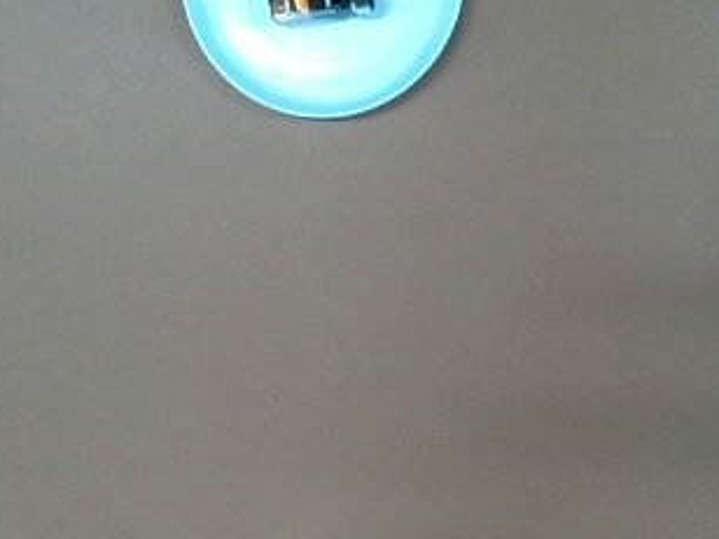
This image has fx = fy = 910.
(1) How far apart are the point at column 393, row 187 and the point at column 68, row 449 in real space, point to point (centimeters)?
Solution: That's roughly 30.6 cm.
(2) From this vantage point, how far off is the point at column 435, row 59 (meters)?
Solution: That's 0.610 m.
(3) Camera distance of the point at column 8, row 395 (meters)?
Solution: 0.665 m, roughly.
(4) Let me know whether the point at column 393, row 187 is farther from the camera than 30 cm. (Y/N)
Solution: Y
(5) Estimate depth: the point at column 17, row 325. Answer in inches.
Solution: It's about 25.9 in away.
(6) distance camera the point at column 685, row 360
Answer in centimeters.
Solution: Around 62.4 cm.
